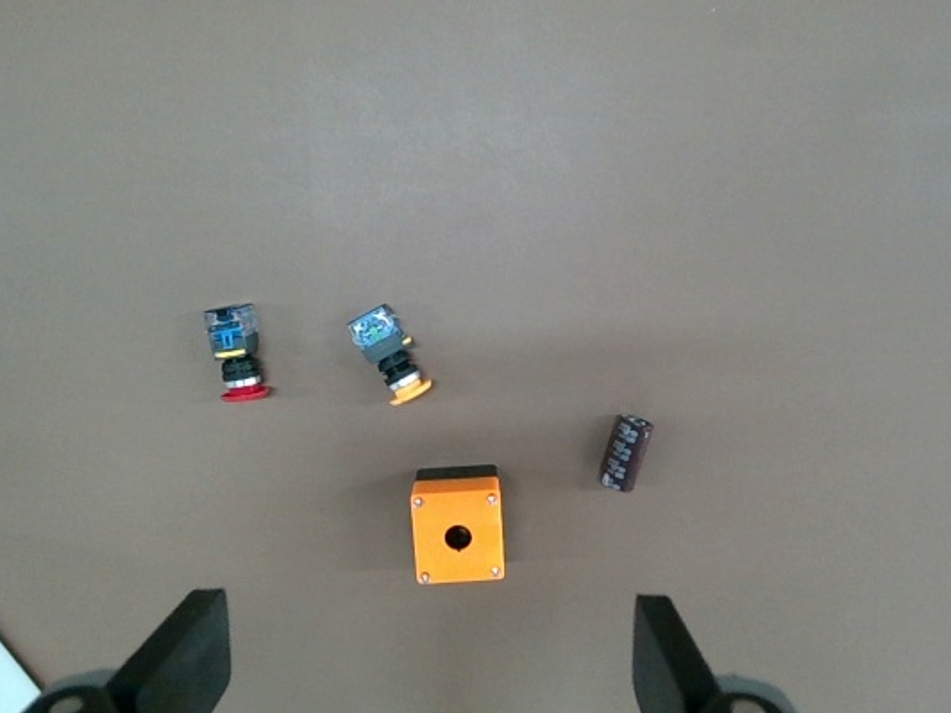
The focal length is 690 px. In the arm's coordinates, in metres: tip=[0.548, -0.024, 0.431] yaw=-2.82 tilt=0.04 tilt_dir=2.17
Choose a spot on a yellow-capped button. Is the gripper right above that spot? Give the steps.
Yellow-capped button: pixel (388, 351)
Spot straight below the gripper: (460, 352)
Offset right in the picture ~ -0.058 m
Offset up in the picture ~ 0.006 m
Picture right, in the arm's axes = (cos(yaw), sin(yaw)) = (cos(-2.82), sin(-2.82)) = (-0.949, -0.316)
Picture up, in the arm's axes = (-sin(yaw), cos(yaw)) = (0.316, -0.949)
Move = offset right * picture right + offset up * picture up = -0.058 * (-0.949, -0.316) + 0.006 * (0.316, -0.949) = (0.057, 0.013) m
Target = tip + move = (0.548, -0.024) + (0.057, 0.013) = (0.605, -0.011) m
Length of the move = sqrt(0.057**2 + 0.013**2) = 0.058 m
Lined up (within 0.02 m)? 0.058 >= 0.02, so no
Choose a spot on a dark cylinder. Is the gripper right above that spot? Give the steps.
Dark cylinder: pixel (626, 452)
Spot straight below the gripper: (460, 352)
Offset right in the picture ~ 0.140 m
Offset up in the picture ~ -0.087 m
Picture right, in the arm's axes = (cos(yaw), sin(yaw)) = (cos(-2.82), sin(-2.82)) = (-0.949, -0.316)
Picture up, in the arm's axes = (-sin(yaw), cos(yaw)) = (0.316, -0.949)
Move = offset right * picture right + offset up * picture up = 0.140 * (-0.949, -0.316) + (-0.087) * (0.316, -0.949) = (-0.160, 0.038) m
Target = tip + move = (0.548, -0.024) + (-0.160, 0.038) = (0.388, 0.014) m
Length of the move = sqrt((-0.160)**2 + 0.038**2) = 0.164 m
Lined up (within 0.02 m)? 0.164 >= 0.02, so no
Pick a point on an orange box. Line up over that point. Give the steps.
Orange box: pixel (458, 528)
Spot straight below the gripper: (460, 352)
Offset right in the picture ~ -0.004 m
Offset up in the picture ~ -0.141 m
Picture right, in the arm's axes = (cos(yaw), sin(yaw)) = (cos(-2.82), sin(-2.82)) = (-0.949, -0.316)
Picture up, in the arm's axes = (-sin(yaw), cos(yaw)) = (0.316, -0.949)
Move = offset right * picture right + offset up * picture up = -0.004 * (-0.949, -0.316) + (-0.141) * (0.316, -0.949) = (-0.041, 0.135) m
Target = tip + move = (0.548, -0.024) + (-0.041, 0.135) = (0.507, 0.111) m
Length of the move = sqrt((-0.041)**2 + 0.135**2) = 0.141 m
Lined up before moving (within 0.02 m)? 0.141 >= 0.02, so no
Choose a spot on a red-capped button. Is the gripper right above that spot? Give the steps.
Red-capped button: pixel (235, 354)
Spot straight below the gripper: (460, 352)
Offset right in the picture ~ -0.180 m
Offset up in the picture ~ 0.006 m
Picture right, in the arm's axes = (cos(yaw), sin(yaw)) = (cos(-2.82), sin(-2.82)) = (-0.949, -0.316)
Picture up, in the arm's axes = (-sin(yaw), cos(yaw)) = (0.316, -0.949)
Move = offset right * picture right + offset up * picture up = -0.180 * (-0.949, -0.316) + 0.006 * (0.316, -0.949) = (0.173, 0.051) m
Target = tip + move = (0.548, -0.024) + (0.173, 0.051) = (0.721, 0.027) m
Length of the move = sqrt(0.173**2 + 0.051**2) = 0.180 m
Lined up (within 0.02 m)? 0.180 >= 0.02, so no
